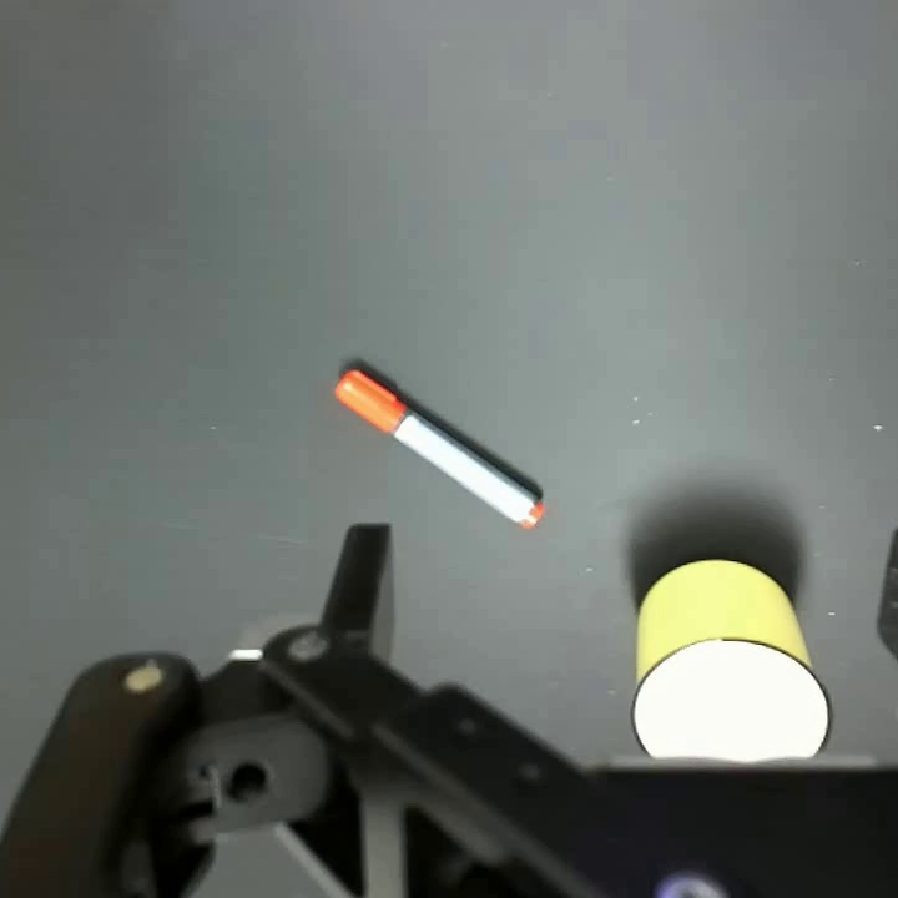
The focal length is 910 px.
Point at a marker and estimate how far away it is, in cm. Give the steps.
Pixel: (364, 397)
Edge pixels: (340, 379), (538, 520)
Size in the image = sqrt((538 - 340)^2 + (520 - 379)^2) = 243 px
Actual size: about 13.3 cm
Depth = focal length * actual size / size in the image = 910 * 13.3 / 243 = 49.8 cm
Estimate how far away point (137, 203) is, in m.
0.47
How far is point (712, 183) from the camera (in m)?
0.43
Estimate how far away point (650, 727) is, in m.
0.46
